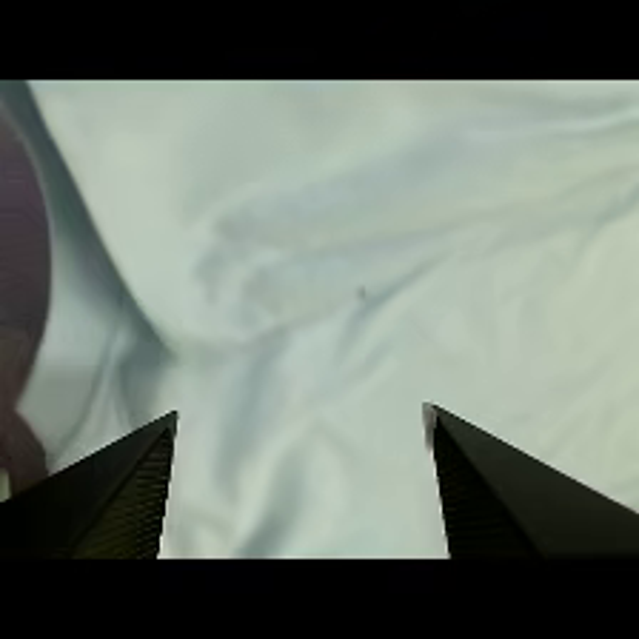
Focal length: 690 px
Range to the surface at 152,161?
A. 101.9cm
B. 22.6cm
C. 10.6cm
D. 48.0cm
B. 22.6cm
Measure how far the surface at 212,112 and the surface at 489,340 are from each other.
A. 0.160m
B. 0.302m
A. 0.160m
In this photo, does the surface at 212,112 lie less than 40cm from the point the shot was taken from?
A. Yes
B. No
A. Yes
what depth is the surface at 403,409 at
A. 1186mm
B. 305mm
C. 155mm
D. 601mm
B. 305mm
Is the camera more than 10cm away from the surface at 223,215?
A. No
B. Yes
B. Yes
